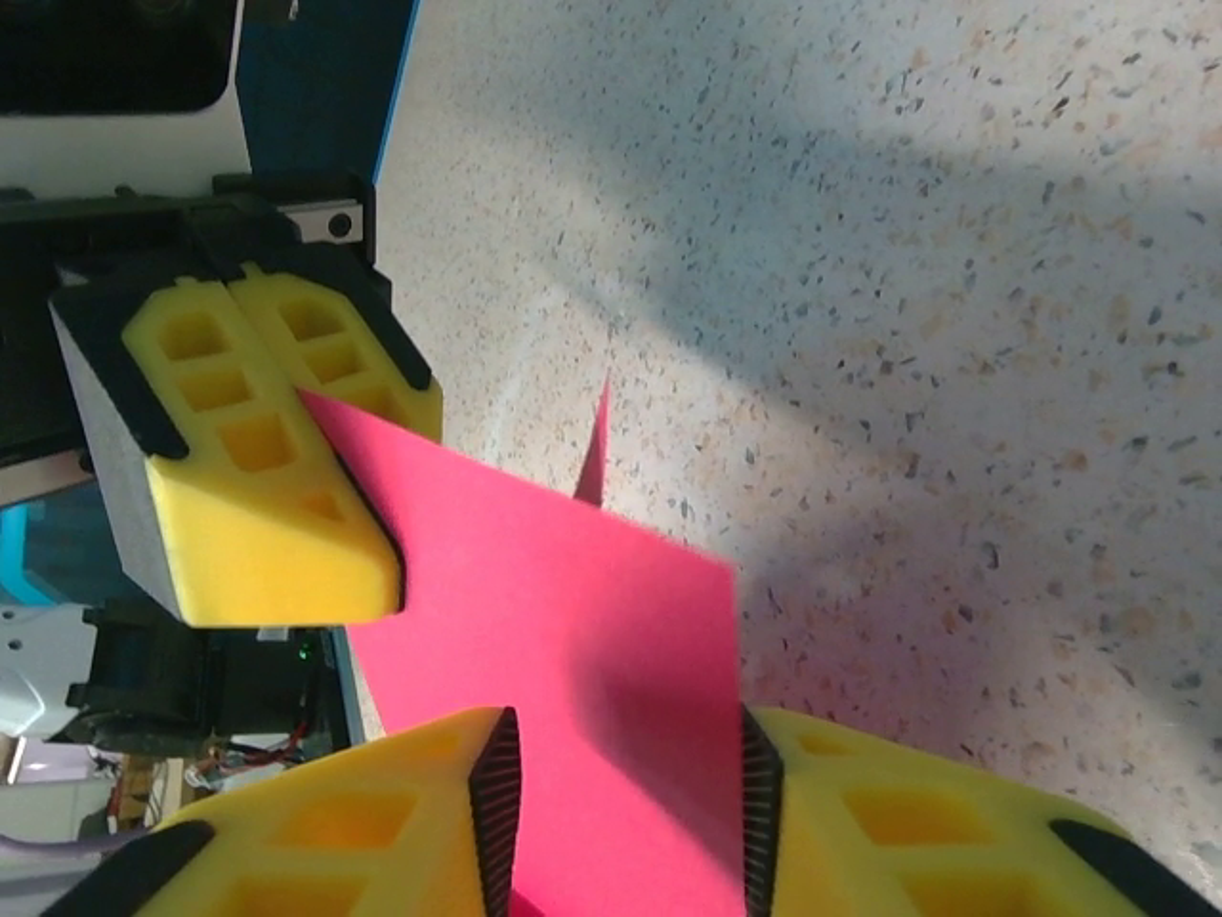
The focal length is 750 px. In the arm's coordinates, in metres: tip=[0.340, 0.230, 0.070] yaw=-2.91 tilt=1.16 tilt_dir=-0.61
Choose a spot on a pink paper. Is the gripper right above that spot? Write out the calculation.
Pink paper: at (548, 610)
Spot straight below the gripper: (625, 743)
Offset right in the image ≈ 0.000 m
Offset up in the image ≈ 0.016 m
Image right, in the arm's axes = (cos(yaw), sin(yaw)) = (cos(-2.91), sin(-2.91)) = (-0.973, -0.230)
Image up, in the arm's axes = (-sin(yaw), cos(yaw)) = (0.230, -0.973)
Move = offset right · image right + offset up · image up = 0.000 · (-0.973, -0.230) + 0.016 · (0.230, -0.973) = (0.004, -0.016) m
New position = tip + move = (0.340, 0.230) + (0.004, -0.016) = (0.344, 0.214) m
Length of the move = √(0.004² + (-0.016)²) = 0.016 m
Lined up (within 0.02 m)? 0.016 < 0.02, so yes
